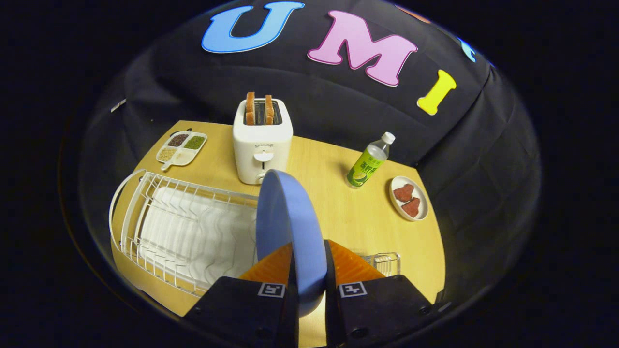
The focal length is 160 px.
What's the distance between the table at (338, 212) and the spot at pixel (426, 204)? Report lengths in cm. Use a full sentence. The distance separating the table at (338, 212) and the spot at pixel (426, 204) is roughly 37.9 centimetres.
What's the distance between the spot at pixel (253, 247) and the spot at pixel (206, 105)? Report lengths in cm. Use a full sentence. The distance separating the spot at pixel (253, 247) and the spot at pixel (206, 105) is roughly 57.9 centimetres.
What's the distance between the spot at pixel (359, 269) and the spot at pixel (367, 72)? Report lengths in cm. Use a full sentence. The distance separating the spot at pixel (359, 269) and the spot at pixel (367, 72) is roughly 59.2 centimetres.
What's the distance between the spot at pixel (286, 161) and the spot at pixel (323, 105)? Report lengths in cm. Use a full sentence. The distance separating the spot at pixel (286, 161) and the spot at pixel (323, 105) is roughly 32.6 centimetres.
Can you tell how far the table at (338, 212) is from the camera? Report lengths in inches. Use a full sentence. Seen from the camera, the table at (338, 212) lies at a depth of 15.4 inches.
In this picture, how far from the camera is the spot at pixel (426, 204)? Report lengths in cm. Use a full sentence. The z-distance from the camera to the spot at pixel (426, 204) is 49.0 centimetres.
